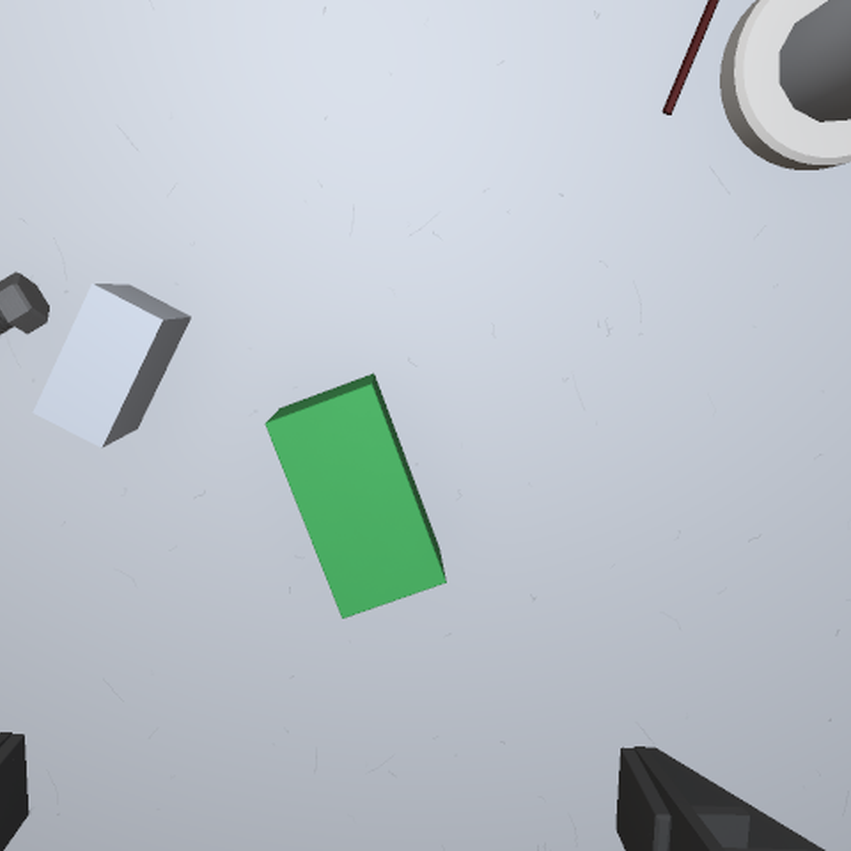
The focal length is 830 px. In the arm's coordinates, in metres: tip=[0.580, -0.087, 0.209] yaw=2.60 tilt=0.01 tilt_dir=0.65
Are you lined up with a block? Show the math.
Block: pixel (357, 495)
Spot straight below the gripper: (364, 470)
Offset right in the picture ≈ -0.004 m
Offset up in the picture ≈ -0.011 m
Picture right, in the arm's axes = (cos(yaw), sin(yaw)) = (cos(2.60), sin(2.60)) = (-0.857, 0.516)
Picture up, in the arm's axes = (-sin(yaw), cos(yaw)) = (-0.516, -0.857)
Move = offset right × picture right + offset up × picture up = -0.004 × (-0.857, 0.516) + (-0.011) × (-0.516, -0.857) = (0.009, 0.007) m
New position = tip + move = (0.580, -0.087) + (0.009, 0.007) = (0.589, -0.080) m
Distance to move = √(0.009² + 0.007²) = 0.011 m
Lined up (within 0.02 m)? 0.011 < 0.02, so yes
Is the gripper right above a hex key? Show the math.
Hex key: pixel (690, 57)
Spot straight below the gripper: (364, 470)
Offset right in the picture ≈ 0.151 m
Offset up in the picture ≈ 0.193 m
Picture right, in the arm's axes = (cos(yaw), sin(yaw)) = (cos(2.60), sin(2.60)) = (-0.857, 0.516)
Picture up, in the arm's axes = (-sin(yaw), cos(yaw)) = (-0.516, -0.857)
Move = offset right × picture right + offset up × picture up = 0.151 × (-0.857, 0.516) + 0.193 × (-0.516, -0.857) = (-0.229, -0.087) m
New position = tip + move = (0.580, -0.087) + (-0.229, -0.087) = (0.351, -0.174) m
Distance to move = √((-0.229)² + (-0.087)²) = 0.245 m
Lined up (within 0.02 m)? 0.245 ≥ 0.02, so no
